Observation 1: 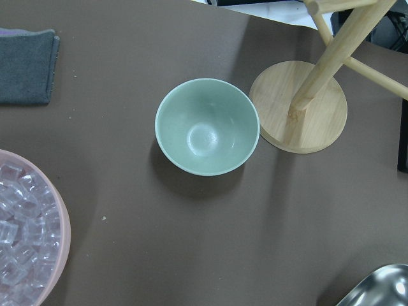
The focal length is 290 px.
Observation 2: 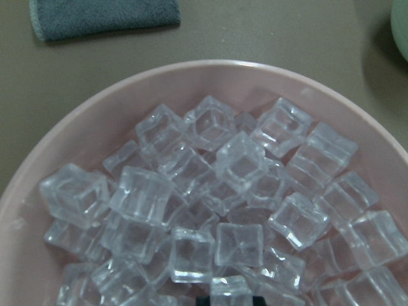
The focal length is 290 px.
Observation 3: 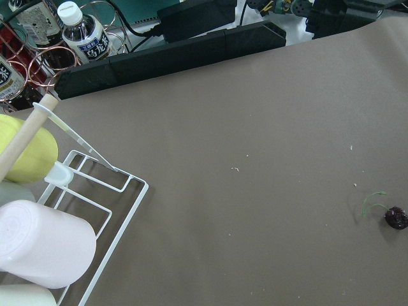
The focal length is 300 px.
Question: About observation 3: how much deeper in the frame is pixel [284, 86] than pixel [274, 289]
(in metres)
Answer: 0.113 m

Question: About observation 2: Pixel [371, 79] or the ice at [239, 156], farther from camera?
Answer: pixel [371, 79]

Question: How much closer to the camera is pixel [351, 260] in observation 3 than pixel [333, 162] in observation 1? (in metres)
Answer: 0.068 m

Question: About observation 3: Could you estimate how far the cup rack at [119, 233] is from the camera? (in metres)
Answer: 0.392 m

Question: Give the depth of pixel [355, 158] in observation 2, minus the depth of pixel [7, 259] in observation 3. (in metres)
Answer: -0.074 m

